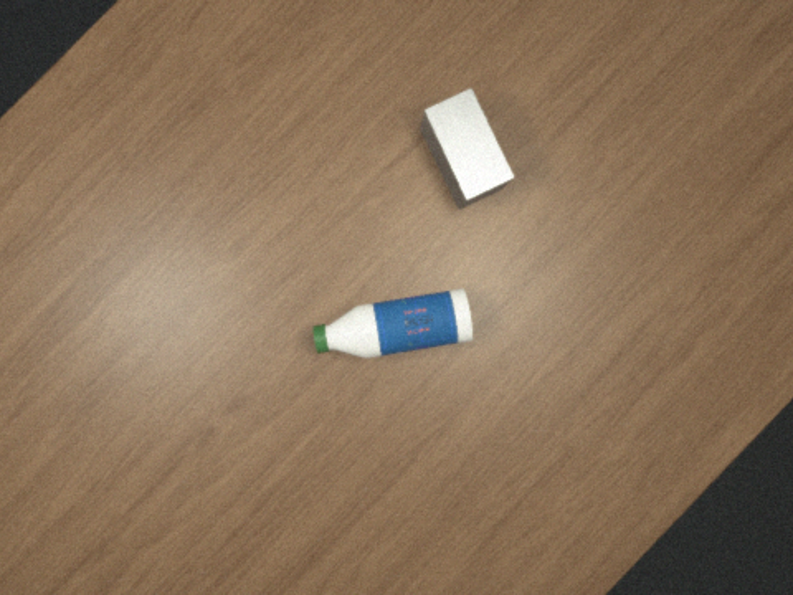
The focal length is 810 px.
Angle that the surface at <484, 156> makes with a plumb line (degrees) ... 90 degrees
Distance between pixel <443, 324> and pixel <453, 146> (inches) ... 7.1in
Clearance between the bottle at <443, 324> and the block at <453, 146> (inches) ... 3.4in
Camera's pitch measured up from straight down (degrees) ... 2 degrees
